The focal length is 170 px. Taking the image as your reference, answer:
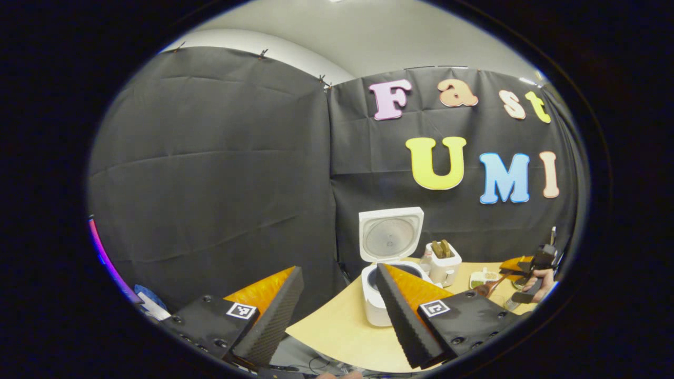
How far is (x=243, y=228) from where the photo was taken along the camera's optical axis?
0.647 metres

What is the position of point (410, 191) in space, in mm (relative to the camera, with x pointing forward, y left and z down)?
(916, -428, -3)

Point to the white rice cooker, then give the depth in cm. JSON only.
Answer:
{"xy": [375, 308], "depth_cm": 37.8}

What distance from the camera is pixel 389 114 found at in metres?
0.947

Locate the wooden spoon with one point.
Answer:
(487,287)

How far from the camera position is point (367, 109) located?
3.353ft

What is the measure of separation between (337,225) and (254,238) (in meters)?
0.657

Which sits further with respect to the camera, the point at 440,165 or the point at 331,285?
the point at 331,285

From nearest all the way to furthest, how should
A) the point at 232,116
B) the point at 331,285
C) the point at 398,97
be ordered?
the point at 232,116 → the point at 398,97 → the point at 331,285

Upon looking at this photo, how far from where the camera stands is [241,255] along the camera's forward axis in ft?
2.026

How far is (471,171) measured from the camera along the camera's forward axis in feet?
2.295

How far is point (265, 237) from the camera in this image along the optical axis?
73.4cm

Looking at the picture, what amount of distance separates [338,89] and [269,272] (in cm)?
153.0

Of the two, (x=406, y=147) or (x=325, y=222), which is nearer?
(x=406, y=147)

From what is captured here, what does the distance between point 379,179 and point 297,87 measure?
90.1cm

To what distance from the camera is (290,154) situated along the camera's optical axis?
34.84 inches

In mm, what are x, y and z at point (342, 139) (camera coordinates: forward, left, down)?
(1129, -35, -424)

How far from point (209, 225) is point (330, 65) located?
3.070 meters

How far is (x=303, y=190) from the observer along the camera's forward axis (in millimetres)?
954
